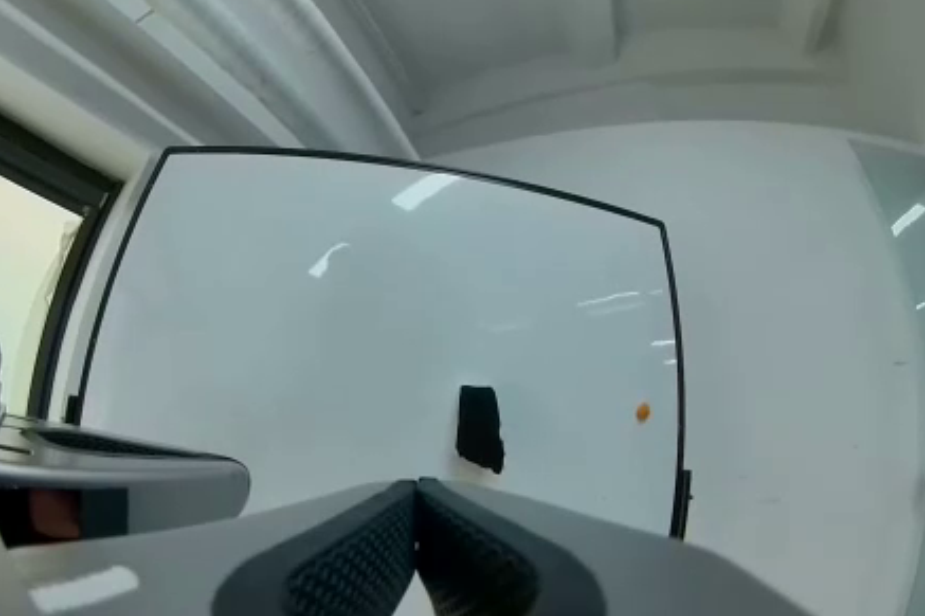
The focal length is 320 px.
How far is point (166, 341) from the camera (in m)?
0.47
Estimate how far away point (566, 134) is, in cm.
146.3
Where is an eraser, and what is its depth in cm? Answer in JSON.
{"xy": [477, 428], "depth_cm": 46.9}
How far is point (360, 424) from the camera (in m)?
0.49
